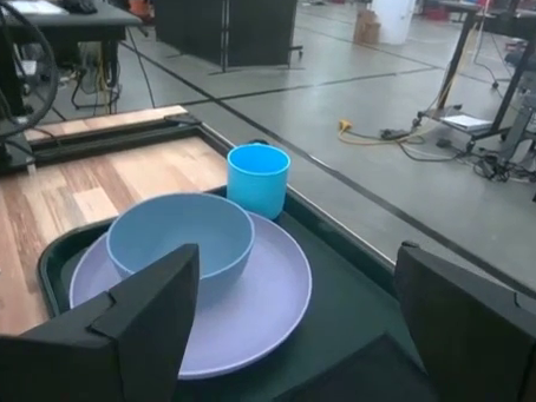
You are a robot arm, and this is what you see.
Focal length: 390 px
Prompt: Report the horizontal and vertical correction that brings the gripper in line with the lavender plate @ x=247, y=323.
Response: 2.4 cm left and 20.9 cm down, roughly.

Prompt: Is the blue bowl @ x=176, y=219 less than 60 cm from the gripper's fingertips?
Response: Yes.

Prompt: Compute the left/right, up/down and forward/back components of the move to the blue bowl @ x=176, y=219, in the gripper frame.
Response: You'd move 11.1 cm left, 13.7 cm down and 32.4 cm forward.

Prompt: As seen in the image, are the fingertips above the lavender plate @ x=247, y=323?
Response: Yes.

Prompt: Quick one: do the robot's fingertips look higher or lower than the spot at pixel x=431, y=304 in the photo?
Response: In the photo, the robot's fingertips appear higher than the spot at pixel x=431, y=304.

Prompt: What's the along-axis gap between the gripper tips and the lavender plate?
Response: 22.5 cm ahead.

